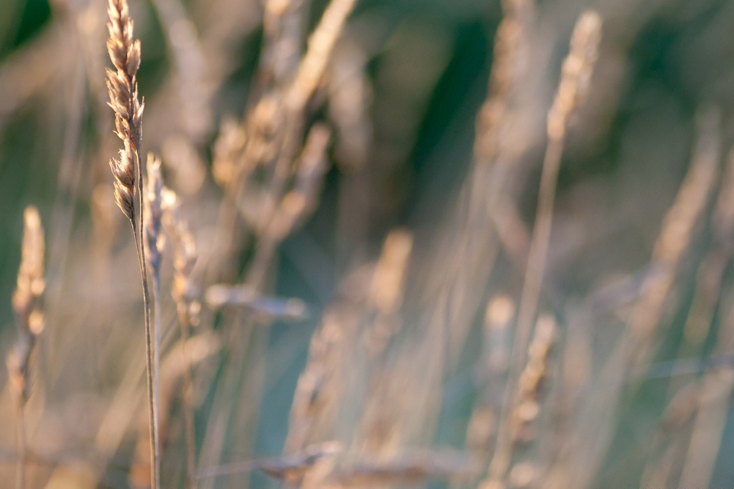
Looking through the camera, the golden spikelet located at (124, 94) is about 19 cm away.
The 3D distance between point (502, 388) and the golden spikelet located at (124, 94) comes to 23 cm.
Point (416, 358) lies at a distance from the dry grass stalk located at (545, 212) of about 13 cm.
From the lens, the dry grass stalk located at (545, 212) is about 30 cm away.
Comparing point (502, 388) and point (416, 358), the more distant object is point (416, 358).
